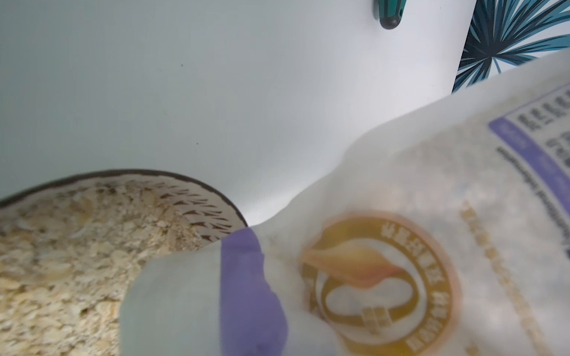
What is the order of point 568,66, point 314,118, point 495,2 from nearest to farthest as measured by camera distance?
1. point 568,66
2. point 314,118
3. point 495,2

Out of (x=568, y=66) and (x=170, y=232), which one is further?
(x=170, y=232)

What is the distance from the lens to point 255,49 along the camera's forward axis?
0.559ft

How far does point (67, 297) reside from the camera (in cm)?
10.7

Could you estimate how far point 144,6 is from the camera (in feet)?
0.41

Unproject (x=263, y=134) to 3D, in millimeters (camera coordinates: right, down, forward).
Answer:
(-15, -31, 192)

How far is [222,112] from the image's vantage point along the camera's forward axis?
16.5cm

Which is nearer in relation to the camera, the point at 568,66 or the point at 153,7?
the point at 568,66

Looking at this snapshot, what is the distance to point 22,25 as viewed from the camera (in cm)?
10.4

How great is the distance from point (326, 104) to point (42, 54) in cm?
18.4

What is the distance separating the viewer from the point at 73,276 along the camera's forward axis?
0.11m

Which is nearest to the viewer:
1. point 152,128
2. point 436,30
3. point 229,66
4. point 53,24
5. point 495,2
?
point 53,24

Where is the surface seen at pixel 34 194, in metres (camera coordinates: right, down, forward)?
(-0.067, 0.004, 0.074)

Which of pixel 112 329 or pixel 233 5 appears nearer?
pixel 112 329

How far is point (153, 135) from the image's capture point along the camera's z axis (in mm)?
142

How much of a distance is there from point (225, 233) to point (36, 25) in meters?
0.11

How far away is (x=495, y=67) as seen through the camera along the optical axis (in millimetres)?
473

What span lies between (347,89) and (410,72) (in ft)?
0.51

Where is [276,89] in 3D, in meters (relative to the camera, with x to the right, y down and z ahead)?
(-0.005, -0.062, 0.190)

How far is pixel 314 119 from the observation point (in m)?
0.23

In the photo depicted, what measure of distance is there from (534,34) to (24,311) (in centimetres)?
72.0

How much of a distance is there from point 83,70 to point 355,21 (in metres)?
0.21

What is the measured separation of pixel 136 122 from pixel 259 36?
91 millimetres
